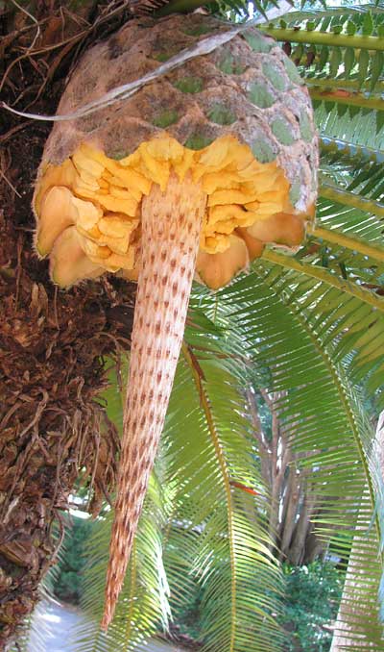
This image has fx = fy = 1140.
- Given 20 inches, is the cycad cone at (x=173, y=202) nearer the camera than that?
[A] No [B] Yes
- [A]
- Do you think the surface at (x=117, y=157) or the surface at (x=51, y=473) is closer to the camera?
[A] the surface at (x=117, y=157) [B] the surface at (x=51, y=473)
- [A]
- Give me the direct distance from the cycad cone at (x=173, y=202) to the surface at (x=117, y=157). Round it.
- 2 inches
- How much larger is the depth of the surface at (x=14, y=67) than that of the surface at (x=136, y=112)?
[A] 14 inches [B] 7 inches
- [B]
